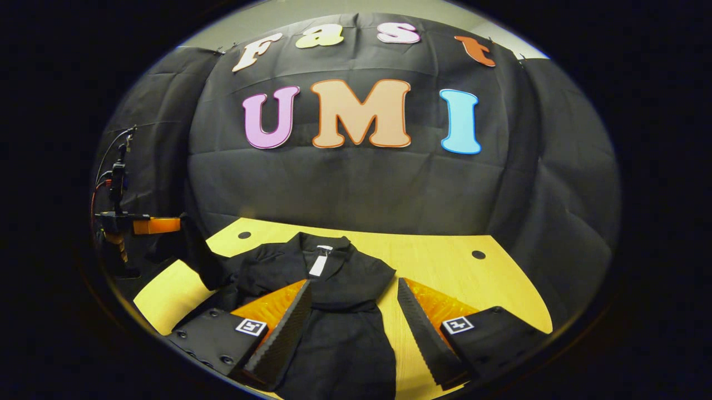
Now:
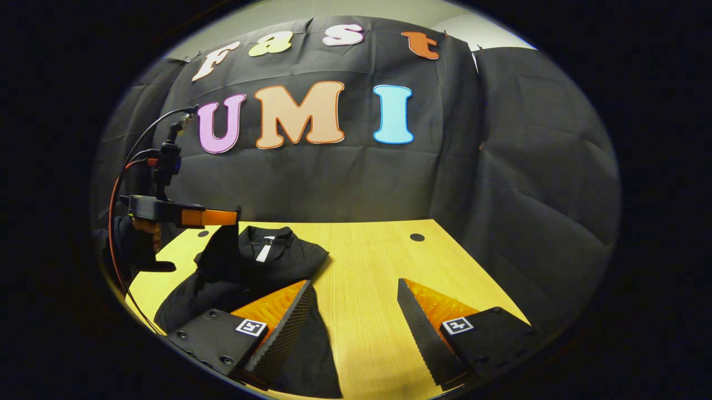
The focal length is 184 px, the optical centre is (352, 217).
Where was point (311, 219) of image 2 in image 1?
[368, 228]
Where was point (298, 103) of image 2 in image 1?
[361, 100]
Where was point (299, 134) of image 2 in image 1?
[362, 135]
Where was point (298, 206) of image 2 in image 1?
[354, 213]
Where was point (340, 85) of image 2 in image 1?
[406, 85]
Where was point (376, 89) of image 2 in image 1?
[442, 93]
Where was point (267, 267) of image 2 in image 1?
[322, 282]
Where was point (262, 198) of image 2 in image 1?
[316, 201]
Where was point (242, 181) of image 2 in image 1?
[293, 181]
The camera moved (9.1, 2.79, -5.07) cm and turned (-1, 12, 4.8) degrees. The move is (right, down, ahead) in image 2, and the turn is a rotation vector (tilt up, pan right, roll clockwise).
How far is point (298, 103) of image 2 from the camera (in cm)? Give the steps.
Match in image 1: (361, 100)
Lens distortion: too large to triangulate
Depth by eye ≈ 56.7 cm
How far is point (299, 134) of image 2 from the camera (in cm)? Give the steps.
Match in image 1: (362, 135)
Lens distortion: too large to triangulate
Depth by eye ≈ 63.5 cm
